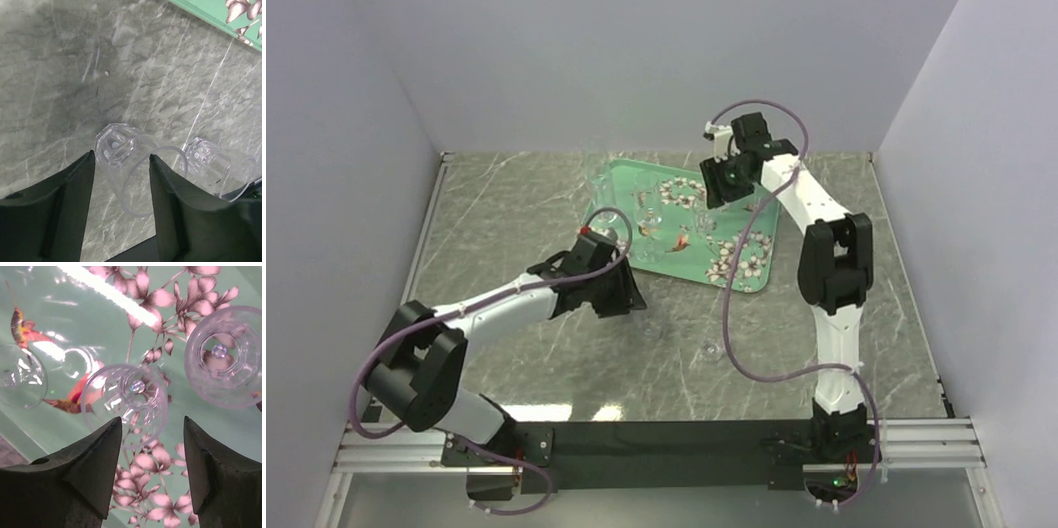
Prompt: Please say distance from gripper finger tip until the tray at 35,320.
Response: Distance is 17.0 centimeters.

